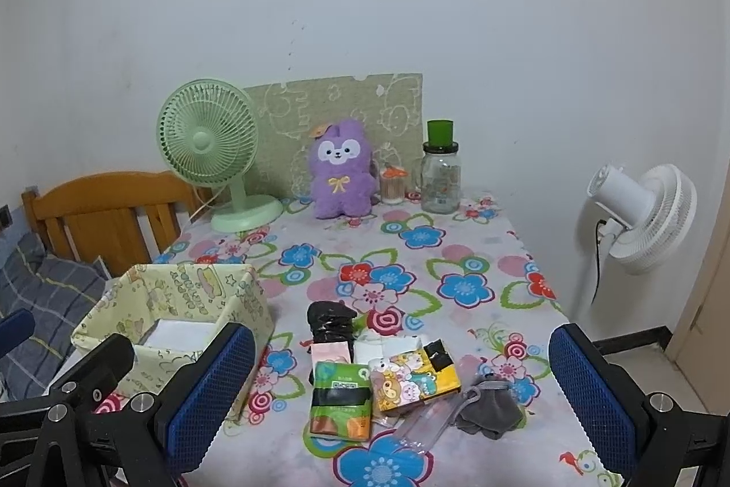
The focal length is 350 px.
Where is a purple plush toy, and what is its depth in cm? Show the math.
Location: (342, 188)
Opposite edges: (310, 170), (370, 166)
Size in pixels = √((370 − 310)² + (170 − 166)²) = 60 px
Real size ≈ 12.9 cm
Distance = focal length × real size / size in pixels = 350 × 12.9 / 60 = 75.2 cm
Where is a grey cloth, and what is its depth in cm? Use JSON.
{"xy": [492, 413], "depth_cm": 27.2}
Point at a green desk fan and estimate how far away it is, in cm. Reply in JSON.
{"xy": [205, 123], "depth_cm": 55.5}
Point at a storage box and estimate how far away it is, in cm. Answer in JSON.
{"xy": [177, 297], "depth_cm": 39.1}
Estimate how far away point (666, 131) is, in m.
0.80
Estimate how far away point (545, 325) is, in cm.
40.9
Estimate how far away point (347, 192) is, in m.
0.71
